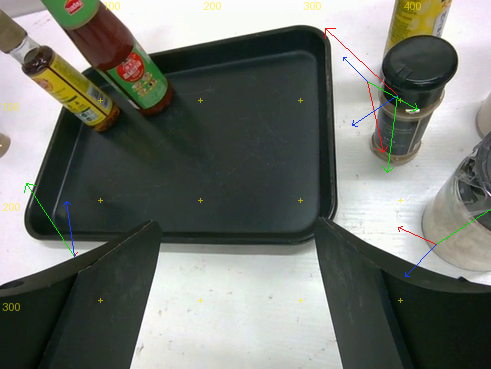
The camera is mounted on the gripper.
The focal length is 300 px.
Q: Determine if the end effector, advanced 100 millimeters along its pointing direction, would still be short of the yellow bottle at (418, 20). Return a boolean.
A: True
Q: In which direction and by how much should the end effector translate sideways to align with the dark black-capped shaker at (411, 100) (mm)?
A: 110 to the right
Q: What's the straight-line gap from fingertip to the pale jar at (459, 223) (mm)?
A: 131
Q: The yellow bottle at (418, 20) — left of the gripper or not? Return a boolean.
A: False
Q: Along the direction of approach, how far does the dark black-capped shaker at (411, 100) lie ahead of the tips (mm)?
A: 82
